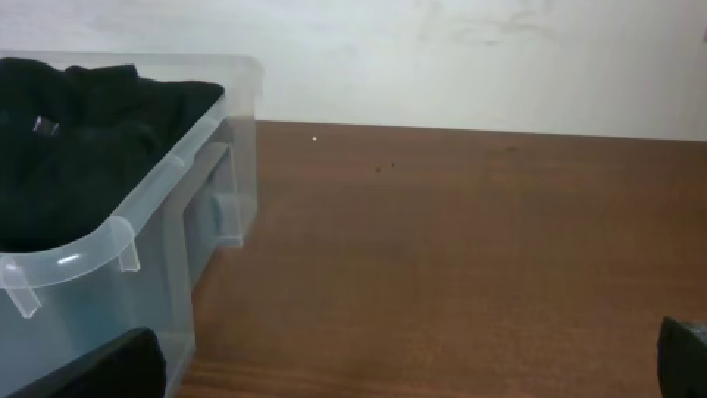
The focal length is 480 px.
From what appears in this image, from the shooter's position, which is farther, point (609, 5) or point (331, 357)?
point (609, 5)

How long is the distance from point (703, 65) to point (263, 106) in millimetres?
550

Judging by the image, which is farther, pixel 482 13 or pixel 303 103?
pixel 303 103

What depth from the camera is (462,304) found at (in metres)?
0.35

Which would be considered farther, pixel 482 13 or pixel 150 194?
pixel 482 13

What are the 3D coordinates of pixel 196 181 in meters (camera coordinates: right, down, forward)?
(-0.095, -0.011, 0.298)

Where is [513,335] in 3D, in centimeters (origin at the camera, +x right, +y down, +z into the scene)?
(11.0, 9.4, 32.3)

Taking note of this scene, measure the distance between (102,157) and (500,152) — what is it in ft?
1.44

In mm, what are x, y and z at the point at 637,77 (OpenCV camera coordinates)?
(348, -149, 551)

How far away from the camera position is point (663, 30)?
51.9 centimetres

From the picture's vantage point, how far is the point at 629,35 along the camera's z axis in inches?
20.80

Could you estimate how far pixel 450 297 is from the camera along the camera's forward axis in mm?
357

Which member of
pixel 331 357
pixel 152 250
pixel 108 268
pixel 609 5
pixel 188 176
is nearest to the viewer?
pixel 108 268

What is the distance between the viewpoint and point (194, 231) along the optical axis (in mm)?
331

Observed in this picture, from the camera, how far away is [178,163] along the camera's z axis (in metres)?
0.25

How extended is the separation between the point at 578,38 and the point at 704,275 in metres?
0.30

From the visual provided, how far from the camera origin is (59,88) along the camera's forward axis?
0.30 metres

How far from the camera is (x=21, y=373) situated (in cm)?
23.5

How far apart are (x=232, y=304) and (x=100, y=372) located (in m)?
0.29

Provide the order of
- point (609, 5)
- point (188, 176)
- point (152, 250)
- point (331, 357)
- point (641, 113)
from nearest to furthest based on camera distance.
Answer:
point (152, 250) < point (188, 176) < point (331, 357) < point (609, 5) < point (641, 113)

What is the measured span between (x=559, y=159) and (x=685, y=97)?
187 millimetres

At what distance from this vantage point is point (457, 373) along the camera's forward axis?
29.9 centimetres

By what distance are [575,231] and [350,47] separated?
0.34 metres
